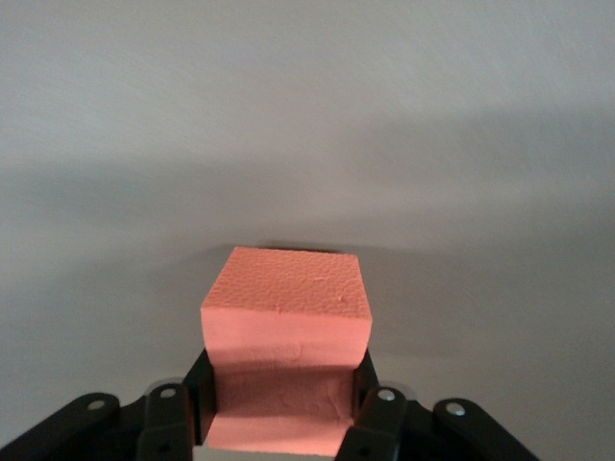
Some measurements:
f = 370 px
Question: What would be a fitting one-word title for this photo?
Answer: Grasp

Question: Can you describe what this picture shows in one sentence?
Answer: A black two-fingered gripper holds a salmon-pink block with a textured top in front of a plain, softly lit grey surface.

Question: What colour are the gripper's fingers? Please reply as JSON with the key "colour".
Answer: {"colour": "black"}

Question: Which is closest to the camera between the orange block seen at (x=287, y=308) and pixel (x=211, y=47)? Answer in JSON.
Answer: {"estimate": "orange block seen at (x=287, y=308)"}

